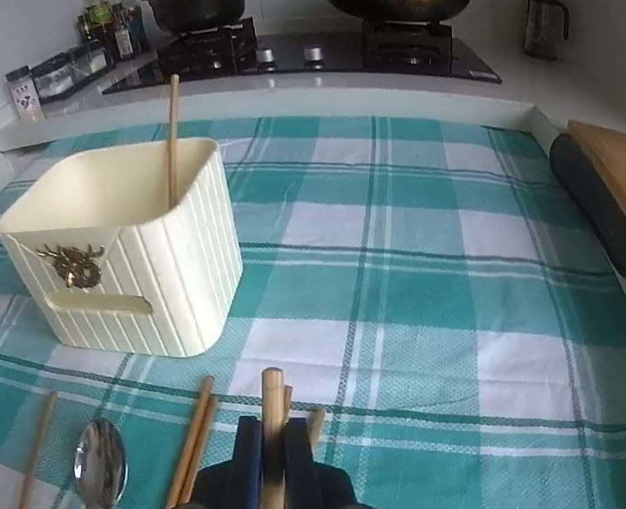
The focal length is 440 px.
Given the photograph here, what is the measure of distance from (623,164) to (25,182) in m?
0.87

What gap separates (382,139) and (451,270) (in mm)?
283

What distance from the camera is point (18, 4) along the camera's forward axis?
73.3 cm

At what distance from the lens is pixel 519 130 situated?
2.044 feet

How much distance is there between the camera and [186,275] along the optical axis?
28.0cm

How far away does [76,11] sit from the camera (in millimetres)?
955

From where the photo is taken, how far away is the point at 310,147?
593 mm

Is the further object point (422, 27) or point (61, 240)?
point (422, 27)

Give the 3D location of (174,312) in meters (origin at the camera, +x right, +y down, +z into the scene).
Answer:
(-0.095, 0.039, 0.288)

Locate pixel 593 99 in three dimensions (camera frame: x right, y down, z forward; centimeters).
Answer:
(52.3, -30.3, 65.3)

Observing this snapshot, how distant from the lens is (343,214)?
0.46 meters

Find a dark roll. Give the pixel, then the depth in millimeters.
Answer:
(596,206), 394 millimeters

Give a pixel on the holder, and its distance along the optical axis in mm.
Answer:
[164,277], 269 mm

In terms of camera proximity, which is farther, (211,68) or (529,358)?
(211,68)

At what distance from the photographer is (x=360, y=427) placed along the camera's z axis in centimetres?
26.8

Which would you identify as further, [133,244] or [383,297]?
[383,297]

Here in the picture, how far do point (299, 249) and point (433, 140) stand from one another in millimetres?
305

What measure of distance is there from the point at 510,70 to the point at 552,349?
0.67 metres

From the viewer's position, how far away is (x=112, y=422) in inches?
10.80
